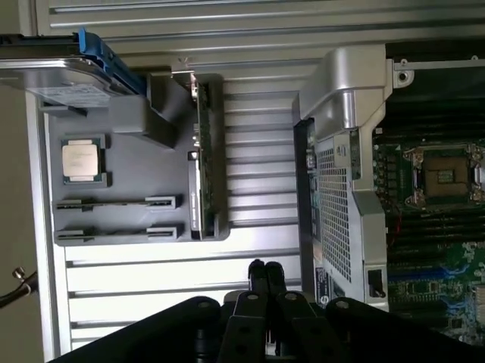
distance camera to the square silver processor chip ... 14 inches
